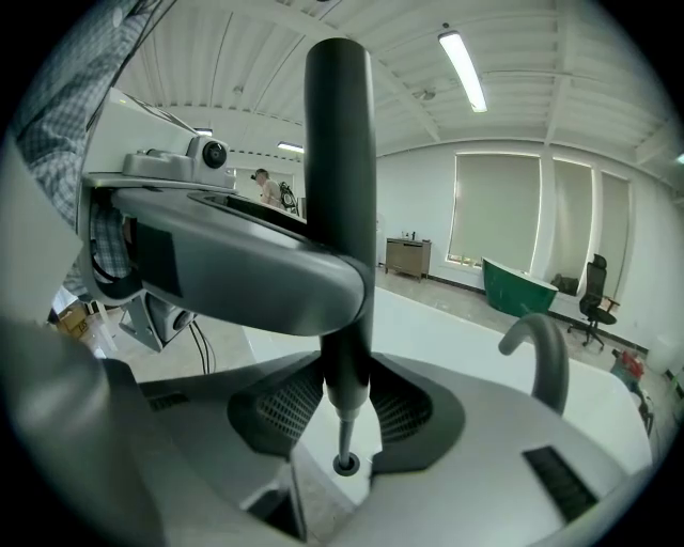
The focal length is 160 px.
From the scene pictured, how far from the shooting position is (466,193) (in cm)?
235.6

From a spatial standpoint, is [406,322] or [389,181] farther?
[389,181]

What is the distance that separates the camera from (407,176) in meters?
3.021

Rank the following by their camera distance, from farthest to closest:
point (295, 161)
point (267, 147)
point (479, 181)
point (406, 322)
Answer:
point (295, 161), point (267, 147), point (479, 181), point (406, 322)

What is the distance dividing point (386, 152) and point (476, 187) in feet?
6.580

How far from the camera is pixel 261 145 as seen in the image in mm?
2983

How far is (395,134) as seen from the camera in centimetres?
252.7

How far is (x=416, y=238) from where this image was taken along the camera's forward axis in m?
3.207

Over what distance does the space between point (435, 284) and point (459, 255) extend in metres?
0.732

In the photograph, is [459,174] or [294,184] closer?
[459,174]

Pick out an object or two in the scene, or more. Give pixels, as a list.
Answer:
- holder ring (344, 465)

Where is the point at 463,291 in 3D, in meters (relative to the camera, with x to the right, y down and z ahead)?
(2.147, 0.374, 2.543)

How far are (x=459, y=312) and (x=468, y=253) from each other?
4.466 feet

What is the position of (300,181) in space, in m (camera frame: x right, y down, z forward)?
(-1.386, -2.767, 4.476)

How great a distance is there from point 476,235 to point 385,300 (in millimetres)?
2782

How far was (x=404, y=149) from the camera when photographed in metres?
2.741

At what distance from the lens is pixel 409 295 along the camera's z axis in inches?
93.53

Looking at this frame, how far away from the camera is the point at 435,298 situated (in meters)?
2.269
